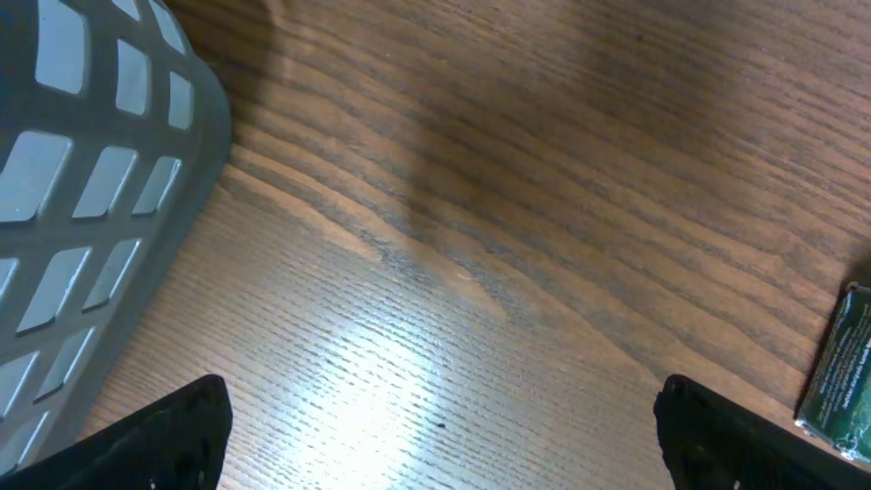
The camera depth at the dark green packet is 0.172 m.
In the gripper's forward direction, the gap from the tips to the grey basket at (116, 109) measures 0.053 m.
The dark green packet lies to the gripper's right.
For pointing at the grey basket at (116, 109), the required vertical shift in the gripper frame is up.
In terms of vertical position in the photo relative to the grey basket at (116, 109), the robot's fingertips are further down.
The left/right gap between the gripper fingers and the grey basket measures 0.088 m left.
